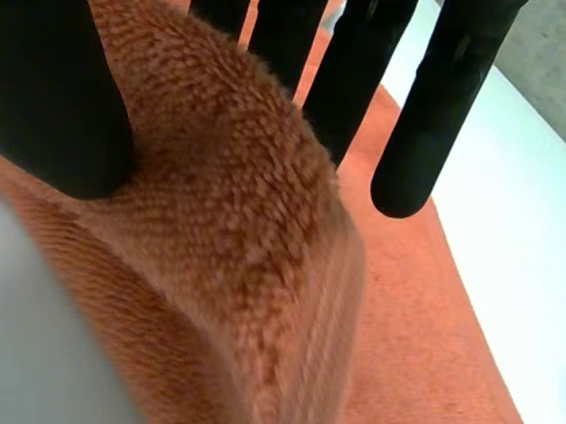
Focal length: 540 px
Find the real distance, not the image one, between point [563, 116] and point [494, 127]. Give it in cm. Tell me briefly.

It's about 19.7 centimetres.

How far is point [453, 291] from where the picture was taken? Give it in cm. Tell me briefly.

Close to 23.6 centimetres.

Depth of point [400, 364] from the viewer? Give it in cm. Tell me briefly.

I'd say 18.6 centimetres.

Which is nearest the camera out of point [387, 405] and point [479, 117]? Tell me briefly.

Point [387, 405] sits closer.

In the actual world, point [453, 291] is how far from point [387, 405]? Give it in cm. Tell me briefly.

That's roughly 8.0 centimetres.

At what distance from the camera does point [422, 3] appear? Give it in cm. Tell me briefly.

The depth is 60.7 centimetres.

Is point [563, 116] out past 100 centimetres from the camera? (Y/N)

N

